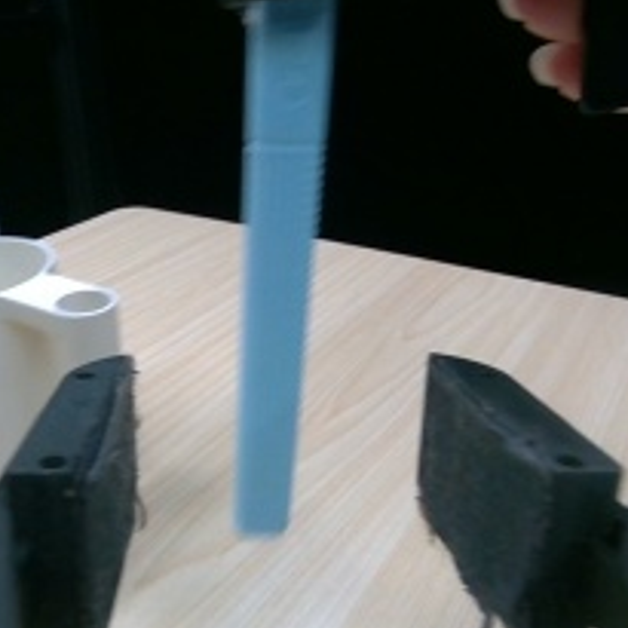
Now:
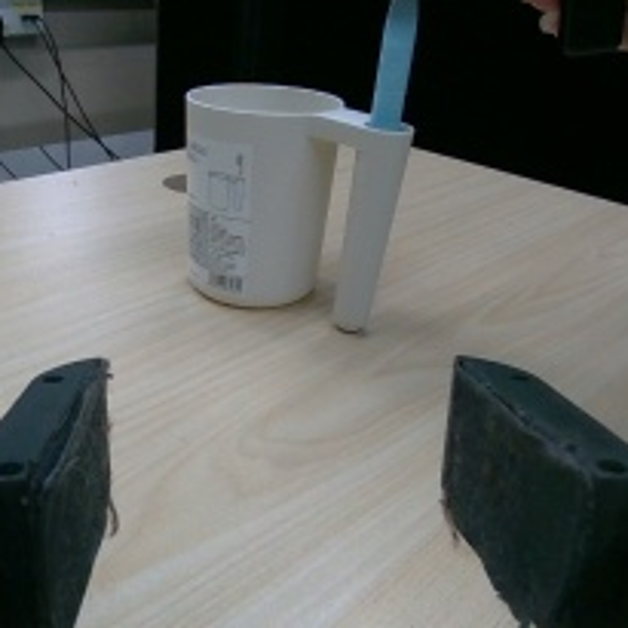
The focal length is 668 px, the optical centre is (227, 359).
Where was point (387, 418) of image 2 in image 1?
out of view
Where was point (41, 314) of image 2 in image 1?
out of view
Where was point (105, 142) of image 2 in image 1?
out of view
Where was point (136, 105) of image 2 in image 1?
out of view
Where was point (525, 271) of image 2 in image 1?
[327, 373]
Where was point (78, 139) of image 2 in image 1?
out of view
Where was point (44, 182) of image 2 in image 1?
out of view
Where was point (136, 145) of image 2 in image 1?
out of view
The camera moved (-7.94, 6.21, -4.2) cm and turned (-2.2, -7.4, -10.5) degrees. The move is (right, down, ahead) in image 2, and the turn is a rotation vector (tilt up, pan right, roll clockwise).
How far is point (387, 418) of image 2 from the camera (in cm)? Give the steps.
Same point in image 1: out of view, so can't triangulate
Depth by eye ≈ 27.0 cm
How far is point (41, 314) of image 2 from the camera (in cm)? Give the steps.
Same point in image 1: out of view, so can't triangulate
Depth by eye ≈ 32.8 cm
